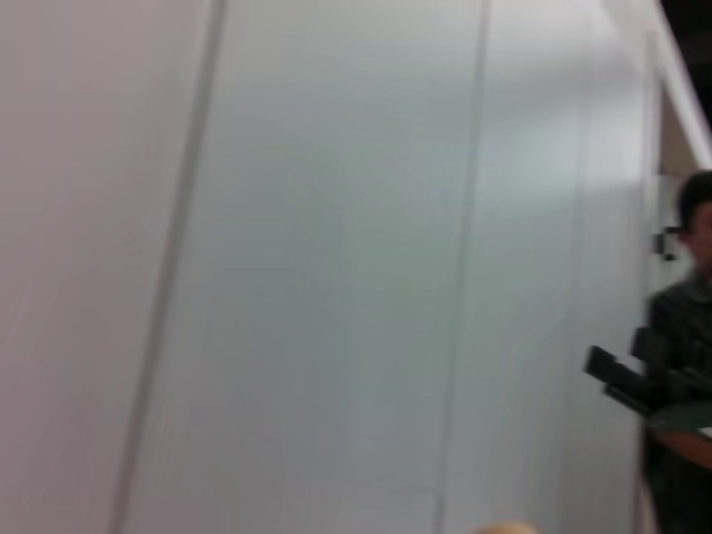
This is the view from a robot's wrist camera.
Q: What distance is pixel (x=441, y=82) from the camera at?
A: 59.5 centimetres
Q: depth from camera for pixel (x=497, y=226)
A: 68.2 centimetres
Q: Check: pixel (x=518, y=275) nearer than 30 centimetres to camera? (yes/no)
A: no
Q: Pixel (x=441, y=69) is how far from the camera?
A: 59.5 centimetres
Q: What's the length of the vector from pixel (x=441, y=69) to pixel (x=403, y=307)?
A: 21.4 centimetres
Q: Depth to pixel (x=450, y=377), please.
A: 61.0 centimetres
